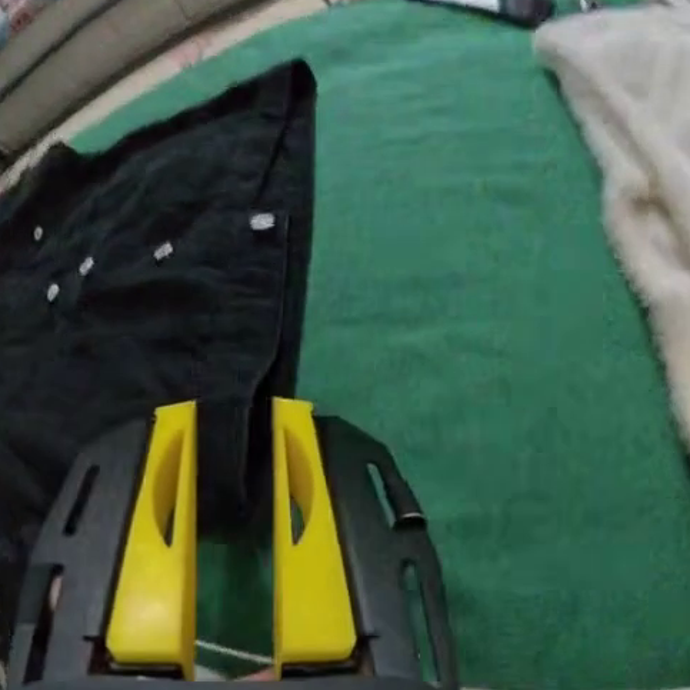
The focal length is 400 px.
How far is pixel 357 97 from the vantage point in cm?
32.2

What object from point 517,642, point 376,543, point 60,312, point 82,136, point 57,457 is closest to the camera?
point 376,543

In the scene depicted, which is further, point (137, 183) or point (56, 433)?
point (137, 183)

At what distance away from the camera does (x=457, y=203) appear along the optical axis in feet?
0.793

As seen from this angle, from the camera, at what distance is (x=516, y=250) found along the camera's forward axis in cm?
21.7

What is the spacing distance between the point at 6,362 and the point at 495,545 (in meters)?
0.443

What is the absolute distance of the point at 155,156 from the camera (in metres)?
0.372

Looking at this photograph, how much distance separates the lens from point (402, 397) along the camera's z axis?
19.3 cm

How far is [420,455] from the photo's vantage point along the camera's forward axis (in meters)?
0.177

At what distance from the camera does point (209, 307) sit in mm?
248

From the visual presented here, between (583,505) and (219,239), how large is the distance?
0.267m

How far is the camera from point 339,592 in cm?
6.3

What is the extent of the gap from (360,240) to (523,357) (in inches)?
4.58

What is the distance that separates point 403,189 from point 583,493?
0.201m

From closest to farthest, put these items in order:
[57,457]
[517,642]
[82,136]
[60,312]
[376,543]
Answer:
[376,543] < [517,642] < [57,457] < [60,312] < [82,136]

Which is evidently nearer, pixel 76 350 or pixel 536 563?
pixel 536 563

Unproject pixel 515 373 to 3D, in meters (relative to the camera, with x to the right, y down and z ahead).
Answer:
(0.080, 0.011, 0.184)

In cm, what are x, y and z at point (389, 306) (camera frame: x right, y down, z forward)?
(2.4, -2.1, 21.8)

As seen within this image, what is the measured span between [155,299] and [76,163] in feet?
1.031

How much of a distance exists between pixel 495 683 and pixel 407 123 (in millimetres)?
340

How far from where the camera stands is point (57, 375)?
267 millimetres

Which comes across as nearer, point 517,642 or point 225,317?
point 517,642

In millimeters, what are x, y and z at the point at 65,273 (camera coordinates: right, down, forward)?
(-274, -83, 333)
